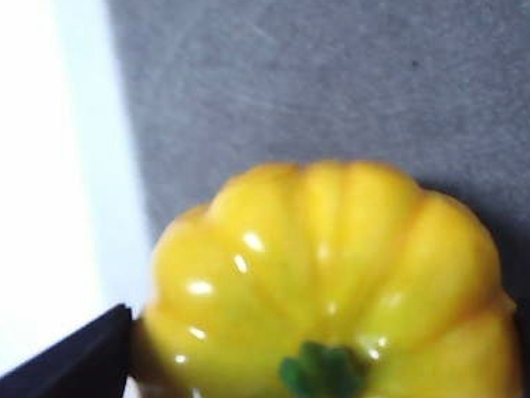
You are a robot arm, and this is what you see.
Check whether the pumpkin at (328, 322) sits less than 1 cm away from the jaw tips. Reply YES or NO.
=> NO
